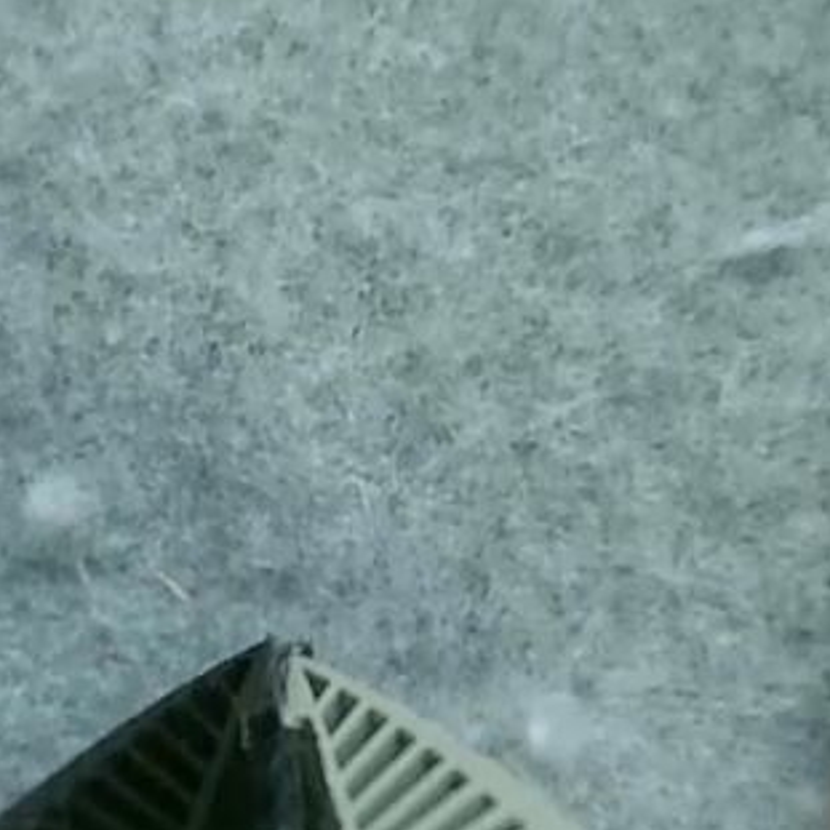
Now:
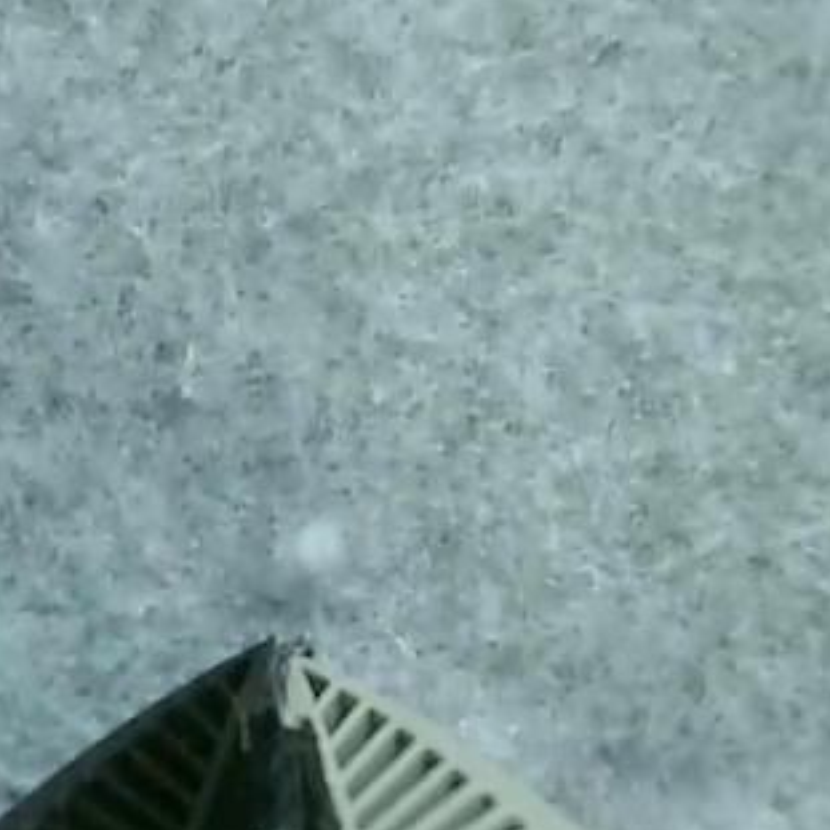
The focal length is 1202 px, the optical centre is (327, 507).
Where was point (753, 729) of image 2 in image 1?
[544, 616]
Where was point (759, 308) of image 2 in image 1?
[489, 186]
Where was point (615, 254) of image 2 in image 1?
[335, 153]
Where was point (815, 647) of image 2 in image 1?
[593, 523]
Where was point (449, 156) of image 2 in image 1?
[151, 76]
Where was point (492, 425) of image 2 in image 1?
[236, 348]
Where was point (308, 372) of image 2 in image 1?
[38, 322]
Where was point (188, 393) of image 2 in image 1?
out of view
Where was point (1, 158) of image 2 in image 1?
out of view
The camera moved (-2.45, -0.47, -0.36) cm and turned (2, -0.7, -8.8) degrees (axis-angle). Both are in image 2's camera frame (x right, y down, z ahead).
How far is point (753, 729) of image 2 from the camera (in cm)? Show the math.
In image 1: (544, 616)
Lens distortion: small
With the camera's turn undone = (544, 616) rotated by (-2, 0.7, 8.8) degrees = (537, 692)
Parallax in x = 537 - 753 = -216 px
Pixels from centre = 537 - 327 = 210 px
Depth = (focal length · move right - pixels from centre · move ahead) / parallax = (1202 · (-2.45) - 210 · (-0.36)) / (-216) = (-2944.9 - (-75.6)) / (-216) = -2869.3 / (-216) = 13.3 cm
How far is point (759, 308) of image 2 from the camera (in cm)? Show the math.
In image 1: (489, 186)
Lens distortion: small
With the camera's turn undone = (489, 186) rotated by (-2, 0.7, 8.8) degrees = (546, 259)
Parallax in x = 546 - 759 = -213 px
Pixels from centre = 546 - 327 = 219 px
Depth = (focal length · move right - pixels from centre · move ahead) / parallax = (1202 · (-2.45) - 219 · (-0.36)) / (-213) = (-2944.9 - (-78.84)) / (-213) = -2866.06 / (-213) = 13.5 cm
